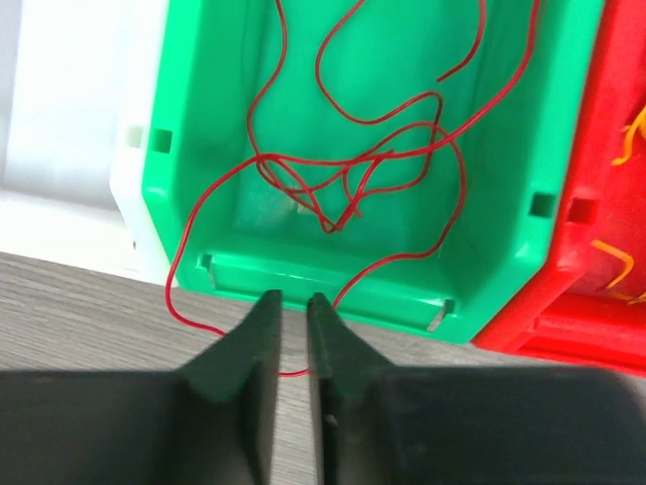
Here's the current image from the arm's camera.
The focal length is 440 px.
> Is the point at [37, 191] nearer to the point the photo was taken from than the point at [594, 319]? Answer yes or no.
no
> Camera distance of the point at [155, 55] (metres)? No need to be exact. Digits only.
0.13
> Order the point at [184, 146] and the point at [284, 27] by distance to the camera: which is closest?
point at [184, 146]
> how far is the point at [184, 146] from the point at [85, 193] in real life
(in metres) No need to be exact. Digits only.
0.11
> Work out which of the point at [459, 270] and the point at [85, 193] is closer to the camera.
point at [459, 270]
